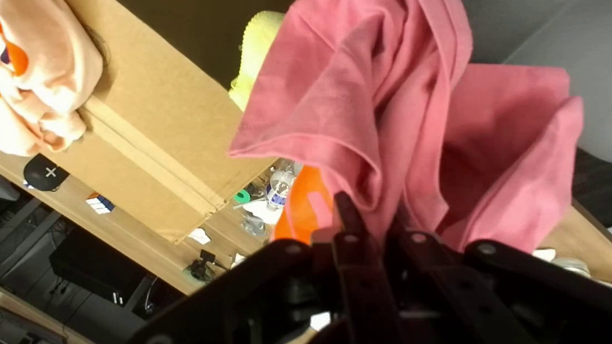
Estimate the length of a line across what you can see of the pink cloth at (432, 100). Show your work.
Real size ≈ 8.2 cm
Edges: (365, 221), (470, 33)
Size in the image = √((470 - 365)² + (221 - 33)²) = 215 px
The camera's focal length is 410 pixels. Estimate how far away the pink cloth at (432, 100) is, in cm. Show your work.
Distance from the camera = focal length · real size / size in the image = 410 · 8.2 / 215 = 15.6 cm
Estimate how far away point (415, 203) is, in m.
0.146
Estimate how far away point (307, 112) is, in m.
0.158
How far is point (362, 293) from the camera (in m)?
0.094
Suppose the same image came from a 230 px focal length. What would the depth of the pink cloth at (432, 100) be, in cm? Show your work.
Distance from the camera = focal length · real size / size in the image = 230 · 8.2 / 215 = 8.8 cm
